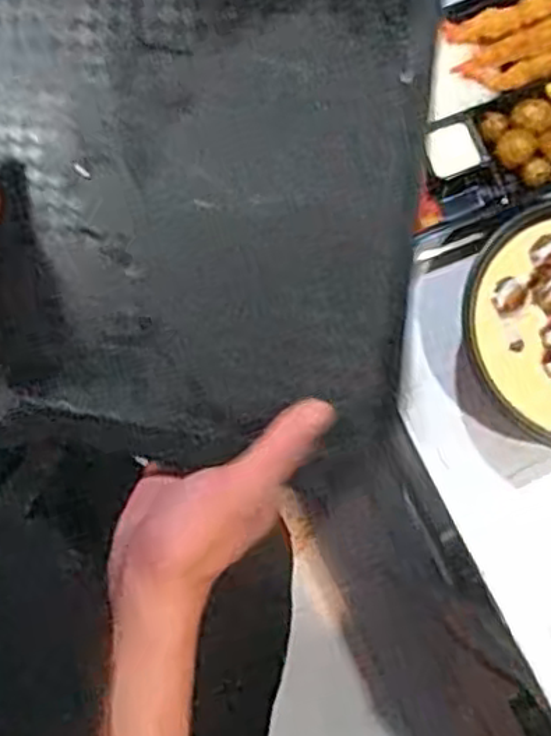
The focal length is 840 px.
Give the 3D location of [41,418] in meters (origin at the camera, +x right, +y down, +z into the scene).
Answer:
(-0.136, 0.028, 0.493)

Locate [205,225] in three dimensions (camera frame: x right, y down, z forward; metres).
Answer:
(-0.038, -0.078, 0.450)

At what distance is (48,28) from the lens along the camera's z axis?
0.432 m

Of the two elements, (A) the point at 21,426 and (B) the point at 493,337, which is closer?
(A) the point at 21,426

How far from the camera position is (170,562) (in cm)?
43.2

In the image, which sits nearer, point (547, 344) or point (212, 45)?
point (212, 45)

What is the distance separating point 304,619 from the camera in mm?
1459

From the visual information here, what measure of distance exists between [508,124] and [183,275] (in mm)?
362

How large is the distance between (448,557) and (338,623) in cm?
21.9

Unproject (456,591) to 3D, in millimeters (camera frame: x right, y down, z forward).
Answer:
(288, 350, 1386)

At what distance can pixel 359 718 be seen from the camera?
144.0 cm

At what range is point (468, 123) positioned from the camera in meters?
0.680

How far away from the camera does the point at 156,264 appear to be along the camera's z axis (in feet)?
1.525

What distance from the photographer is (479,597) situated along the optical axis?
136.4 cm

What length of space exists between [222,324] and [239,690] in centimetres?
44.5

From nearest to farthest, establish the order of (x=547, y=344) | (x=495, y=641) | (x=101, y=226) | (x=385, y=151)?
(x=385, y=151)
(x=101, y=226)
(x=547, y=344)
(x=495, y=641)

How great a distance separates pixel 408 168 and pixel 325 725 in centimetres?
124.3

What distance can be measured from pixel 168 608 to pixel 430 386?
0.345m

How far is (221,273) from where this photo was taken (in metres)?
0.459

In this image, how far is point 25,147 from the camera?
46.6cm

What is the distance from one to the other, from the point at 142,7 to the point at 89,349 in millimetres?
194

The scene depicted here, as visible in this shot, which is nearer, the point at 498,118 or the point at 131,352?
the point at 131,352

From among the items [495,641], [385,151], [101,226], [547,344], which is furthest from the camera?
[495,641]
